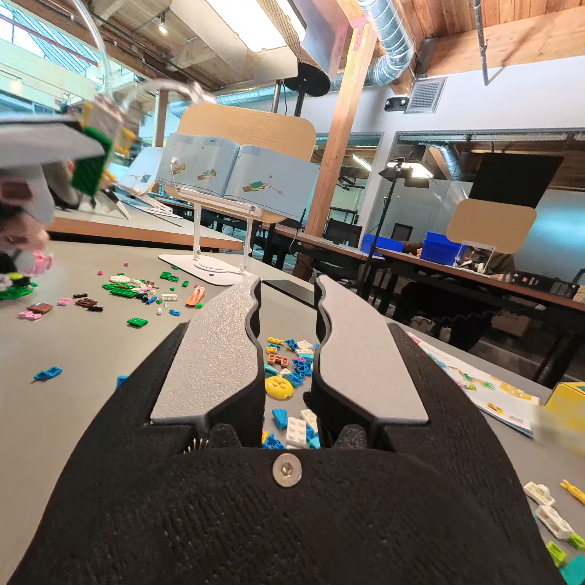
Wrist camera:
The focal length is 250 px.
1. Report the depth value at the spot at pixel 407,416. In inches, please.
2.5 in.
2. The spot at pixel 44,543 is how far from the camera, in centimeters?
4.2 cm.
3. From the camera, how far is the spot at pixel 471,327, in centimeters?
146.2 cm.
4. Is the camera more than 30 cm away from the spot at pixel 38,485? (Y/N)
N.
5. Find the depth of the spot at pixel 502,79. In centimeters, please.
293.8 cm.
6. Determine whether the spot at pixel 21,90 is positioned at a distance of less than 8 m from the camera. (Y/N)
Y.
